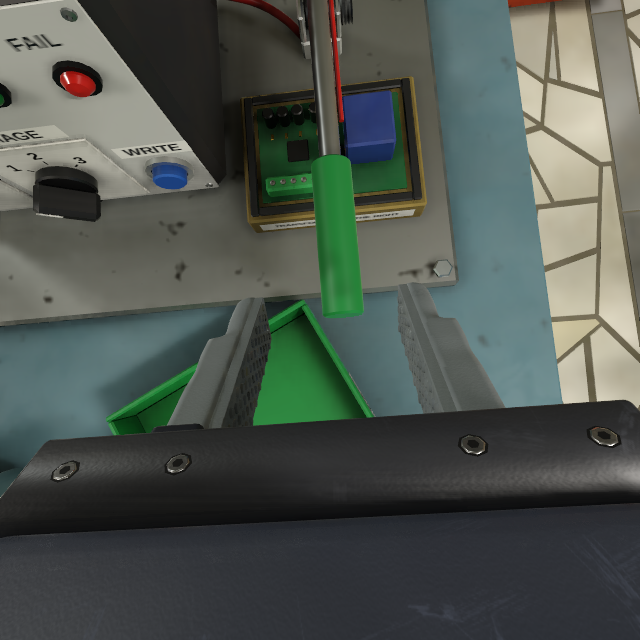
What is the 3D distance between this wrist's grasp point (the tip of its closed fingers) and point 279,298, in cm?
15.0

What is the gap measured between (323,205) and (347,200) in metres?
0.013

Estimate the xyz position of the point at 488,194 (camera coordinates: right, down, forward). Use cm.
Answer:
(12.8, -9.5, 31.3)

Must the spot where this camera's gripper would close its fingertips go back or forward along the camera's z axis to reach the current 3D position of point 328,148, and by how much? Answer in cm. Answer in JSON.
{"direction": "forward", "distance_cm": 5.8}

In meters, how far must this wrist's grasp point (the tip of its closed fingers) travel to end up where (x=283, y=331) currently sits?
0.151

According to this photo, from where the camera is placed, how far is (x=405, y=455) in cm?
6.8

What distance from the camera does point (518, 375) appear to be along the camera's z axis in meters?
0.298

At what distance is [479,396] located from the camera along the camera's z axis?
3.79 inches

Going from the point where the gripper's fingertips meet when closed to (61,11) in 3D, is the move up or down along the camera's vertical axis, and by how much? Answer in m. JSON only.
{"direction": "up", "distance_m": 0.111}

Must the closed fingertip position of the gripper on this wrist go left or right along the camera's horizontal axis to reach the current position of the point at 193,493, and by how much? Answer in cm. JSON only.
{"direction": "left", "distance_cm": 2.5}

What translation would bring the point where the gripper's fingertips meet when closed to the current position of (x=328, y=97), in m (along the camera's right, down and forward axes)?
(0.000, -0.119, 0.062)

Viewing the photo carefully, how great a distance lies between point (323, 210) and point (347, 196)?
0.049 ft

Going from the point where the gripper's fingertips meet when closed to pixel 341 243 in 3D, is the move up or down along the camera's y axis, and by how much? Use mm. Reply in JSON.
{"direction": "up", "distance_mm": 36}

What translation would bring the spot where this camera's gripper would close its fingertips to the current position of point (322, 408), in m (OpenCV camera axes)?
(-0.003, 0.068, 0.139)

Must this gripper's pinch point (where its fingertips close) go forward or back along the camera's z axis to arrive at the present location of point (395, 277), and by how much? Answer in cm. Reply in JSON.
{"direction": "forward", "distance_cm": 13.8}

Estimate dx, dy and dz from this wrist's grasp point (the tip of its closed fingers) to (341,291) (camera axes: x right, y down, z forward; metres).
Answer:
(0.006, -0.011, 0.045)

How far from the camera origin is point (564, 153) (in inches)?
46.11

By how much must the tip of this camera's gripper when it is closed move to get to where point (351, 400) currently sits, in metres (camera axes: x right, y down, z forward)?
(0.018, 0.062, 0.138)

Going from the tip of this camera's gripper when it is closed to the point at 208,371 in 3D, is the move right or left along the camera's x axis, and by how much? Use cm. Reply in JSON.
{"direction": "left", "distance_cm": 3.7}

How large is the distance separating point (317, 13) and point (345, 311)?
0.169 m
